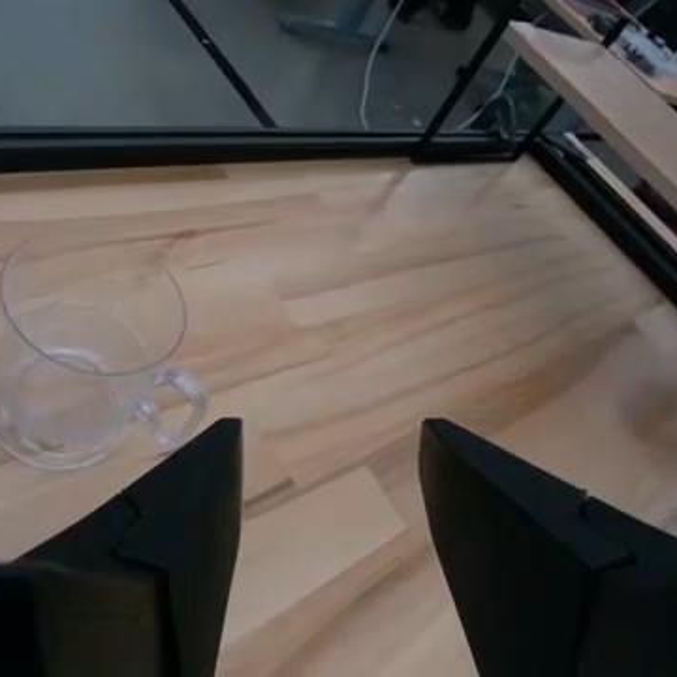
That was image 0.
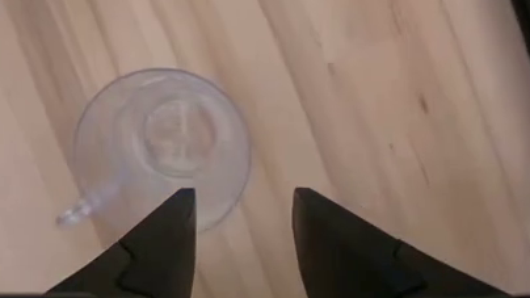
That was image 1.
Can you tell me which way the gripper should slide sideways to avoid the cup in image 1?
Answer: Right
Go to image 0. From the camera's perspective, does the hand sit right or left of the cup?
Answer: Right
